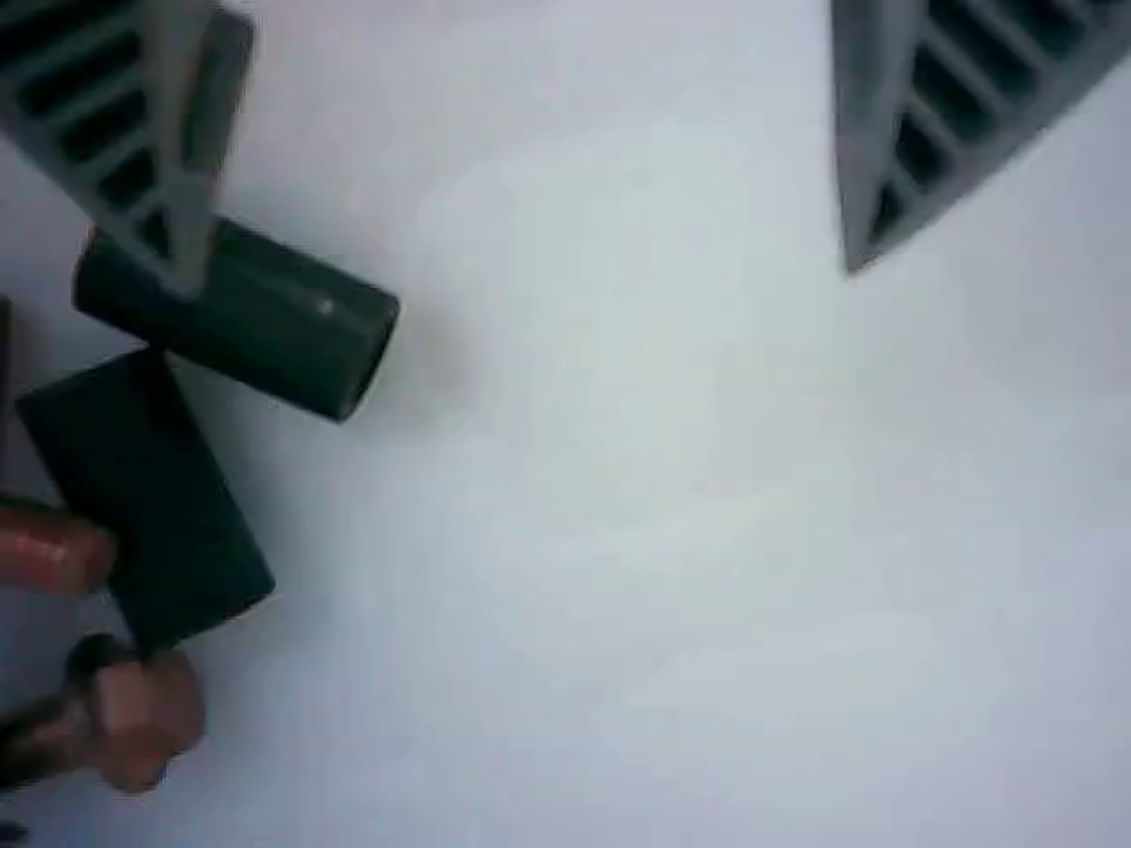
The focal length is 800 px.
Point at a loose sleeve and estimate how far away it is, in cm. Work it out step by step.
Location: (239, 318)
Opposite edges: (205, 366), (263, 235)
Span in the image = √((263 - 205)² + (366 - 235)²) = 143 px
Real span ≈ 3.1 cm
Distance = focal length × real span / span in the image = 800 × 3.1 / 143 = 17.3 cm
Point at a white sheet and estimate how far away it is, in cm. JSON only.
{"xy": [707, 532], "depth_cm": 20.9}
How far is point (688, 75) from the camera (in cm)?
21.7
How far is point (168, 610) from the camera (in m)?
0.174
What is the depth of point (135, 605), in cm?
17.3
